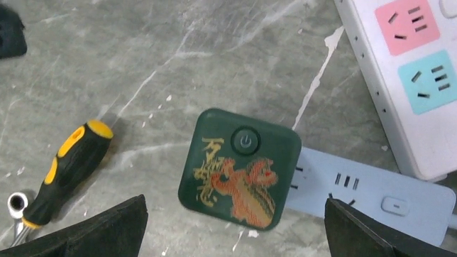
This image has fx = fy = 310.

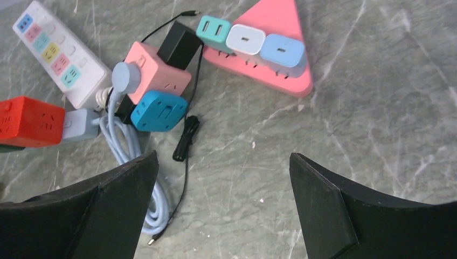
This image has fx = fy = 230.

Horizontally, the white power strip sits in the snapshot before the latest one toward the right.
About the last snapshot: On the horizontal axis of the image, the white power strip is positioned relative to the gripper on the left.
